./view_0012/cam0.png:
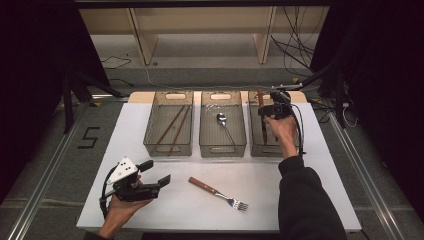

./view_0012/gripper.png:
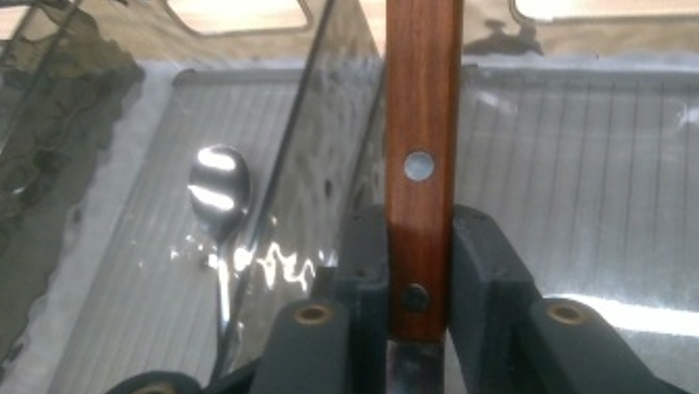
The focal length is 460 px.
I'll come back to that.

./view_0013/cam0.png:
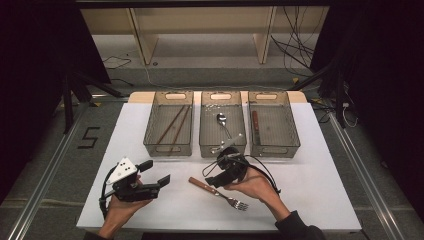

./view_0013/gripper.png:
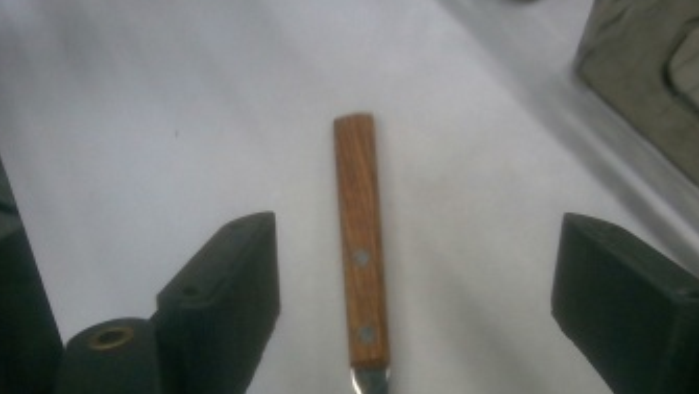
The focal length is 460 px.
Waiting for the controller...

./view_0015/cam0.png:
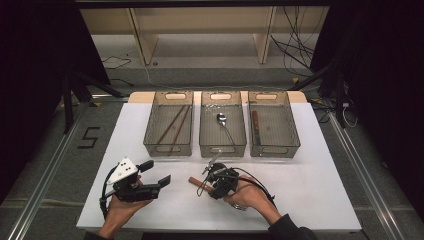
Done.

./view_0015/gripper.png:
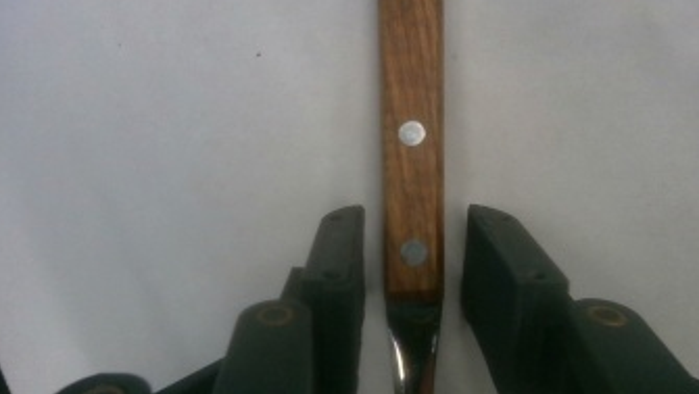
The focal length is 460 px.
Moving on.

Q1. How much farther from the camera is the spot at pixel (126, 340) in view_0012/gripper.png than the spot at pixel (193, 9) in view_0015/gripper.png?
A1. 4.6 inches.

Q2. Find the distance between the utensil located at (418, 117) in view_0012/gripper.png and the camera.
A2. 3.2 inches.

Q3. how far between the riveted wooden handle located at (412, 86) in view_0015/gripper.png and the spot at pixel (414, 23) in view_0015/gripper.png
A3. 0.6 inches.

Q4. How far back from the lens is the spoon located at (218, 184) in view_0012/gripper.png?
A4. 9.4 inches.

